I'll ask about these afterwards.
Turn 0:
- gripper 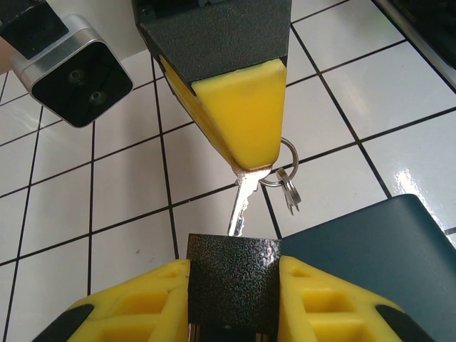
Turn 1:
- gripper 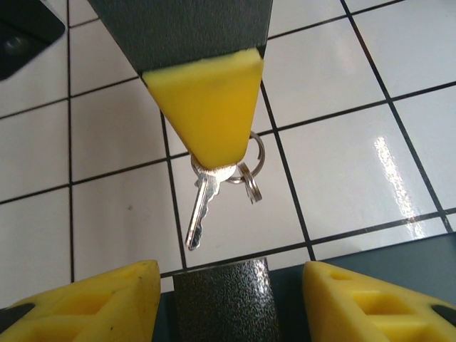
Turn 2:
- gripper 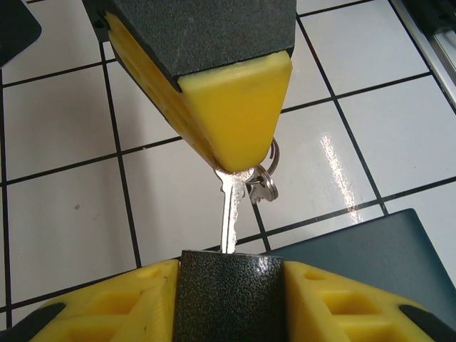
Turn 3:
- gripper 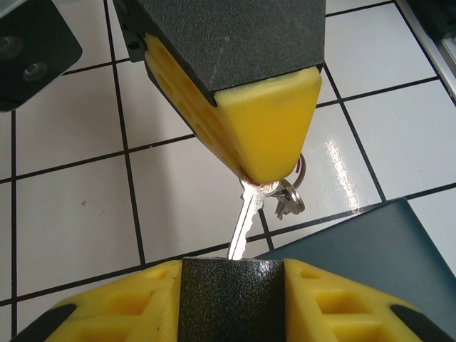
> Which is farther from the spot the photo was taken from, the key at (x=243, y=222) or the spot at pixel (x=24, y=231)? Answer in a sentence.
It's the spot at pixel (x=24, y=231).
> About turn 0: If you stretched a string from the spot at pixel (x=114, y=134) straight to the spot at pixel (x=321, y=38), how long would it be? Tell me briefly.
Straight line: 11.5 in.
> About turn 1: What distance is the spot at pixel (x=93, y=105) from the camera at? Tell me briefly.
11.5 in or so.
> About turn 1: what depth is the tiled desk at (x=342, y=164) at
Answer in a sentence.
Its depth is about 9.1 in.
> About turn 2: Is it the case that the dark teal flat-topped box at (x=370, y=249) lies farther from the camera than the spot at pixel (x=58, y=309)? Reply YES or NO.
YES
